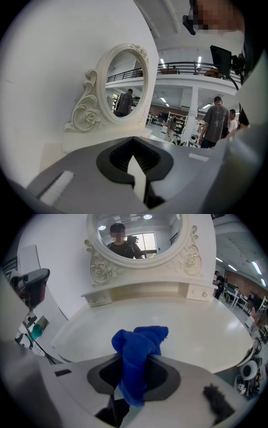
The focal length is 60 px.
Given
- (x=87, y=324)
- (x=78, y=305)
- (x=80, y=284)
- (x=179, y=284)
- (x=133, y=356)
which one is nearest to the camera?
(x=133, y=356)

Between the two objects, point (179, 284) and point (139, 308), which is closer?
point (139, 308)

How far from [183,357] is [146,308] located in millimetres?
190

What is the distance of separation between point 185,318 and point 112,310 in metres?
0.277

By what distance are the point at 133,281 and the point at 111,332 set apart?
0.215 meters

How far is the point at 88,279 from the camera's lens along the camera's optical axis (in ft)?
1.234

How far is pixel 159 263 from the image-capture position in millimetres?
245

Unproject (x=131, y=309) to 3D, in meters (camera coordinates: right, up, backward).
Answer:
(-0.009, 0.044, -0.250)

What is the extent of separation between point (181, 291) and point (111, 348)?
0.411 m

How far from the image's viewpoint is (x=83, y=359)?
0.410ft

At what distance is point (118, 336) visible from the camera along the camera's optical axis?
0.331ft

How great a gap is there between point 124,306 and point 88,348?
0.205 m

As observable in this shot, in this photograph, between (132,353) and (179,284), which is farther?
(179,284)

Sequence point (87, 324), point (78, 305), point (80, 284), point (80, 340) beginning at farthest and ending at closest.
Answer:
point (78, 305)
point (80, 284)
point (87, 324)
point (80, 340)

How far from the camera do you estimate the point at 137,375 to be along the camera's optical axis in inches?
3.00

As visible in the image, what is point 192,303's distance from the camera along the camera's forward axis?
8.72 inches

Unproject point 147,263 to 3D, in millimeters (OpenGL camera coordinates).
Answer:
(68, 288, -253)

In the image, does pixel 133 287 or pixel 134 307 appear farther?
pixel 133 287

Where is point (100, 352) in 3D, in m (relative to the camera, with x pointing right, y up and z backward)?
(-0.083, -0.076, -0.137)

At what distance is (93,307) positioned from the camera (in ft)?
1.164

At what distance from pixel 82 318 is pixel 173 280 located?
45.0 cm

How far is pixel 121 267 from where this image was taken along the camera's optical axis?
28.7 centimetres

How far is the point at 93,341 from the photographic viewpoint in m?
0.165
